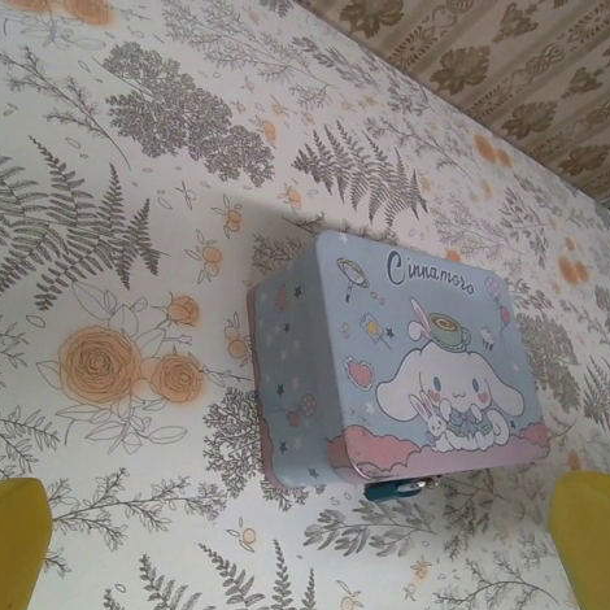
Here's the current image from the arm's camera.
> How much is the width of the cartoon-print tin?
12.7 cm
